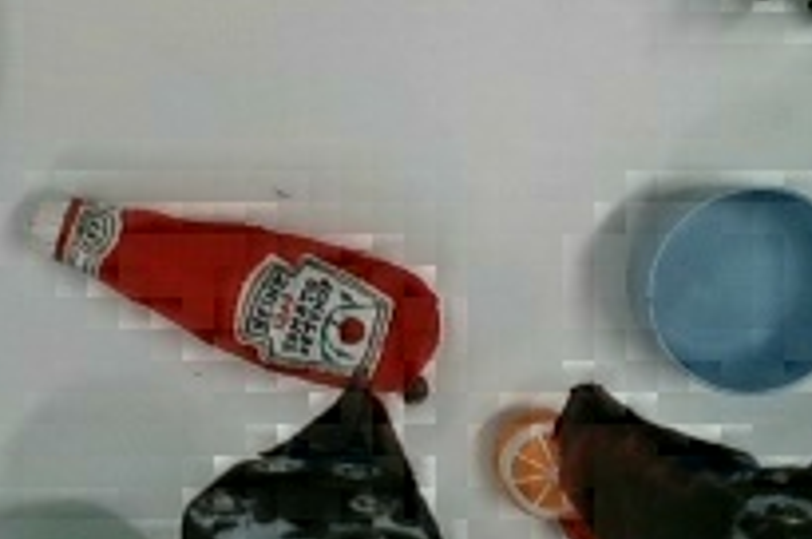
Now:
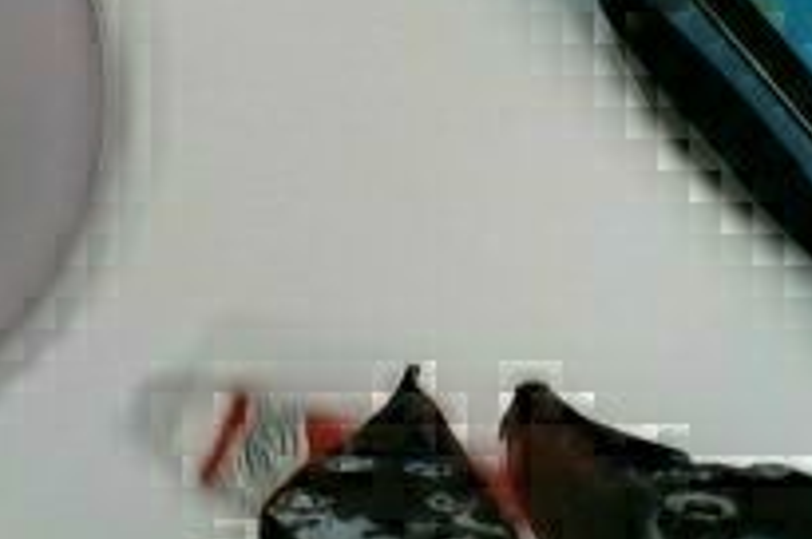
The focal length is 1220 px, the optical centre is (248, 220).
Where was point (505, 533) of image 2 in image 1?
on the gripper
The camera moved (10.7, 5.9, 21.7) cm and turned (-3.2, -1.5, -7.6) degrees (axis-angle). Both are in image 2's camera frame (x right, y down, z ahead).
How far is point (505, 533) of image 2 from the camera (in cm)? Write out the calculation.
Match in image 1: it moves with the camera, so can't triangulate
Estimated depth ≈ 11.9 cm
